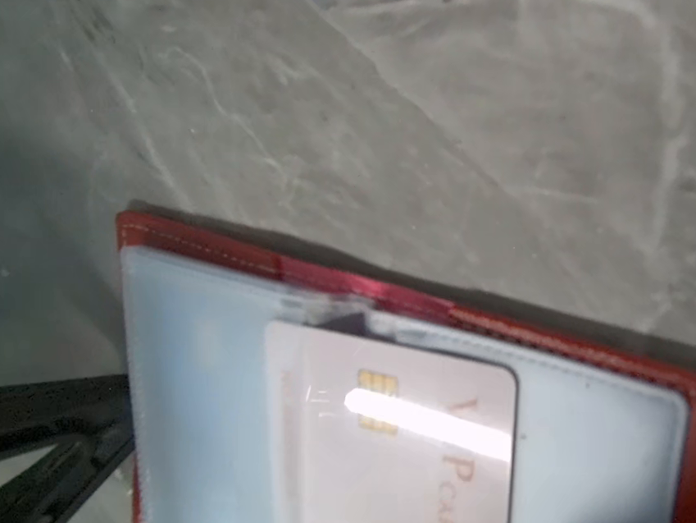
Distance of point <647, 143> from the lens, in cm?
7.7 centimeters.
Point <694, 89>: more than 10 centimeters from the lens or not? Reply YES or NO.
NO.
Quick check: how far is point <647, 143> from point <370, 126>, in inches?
2.1 inches.
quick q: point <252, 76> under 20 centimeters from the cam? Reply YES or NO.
YES.
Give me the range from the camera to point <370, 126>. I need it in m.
0.113 meters.
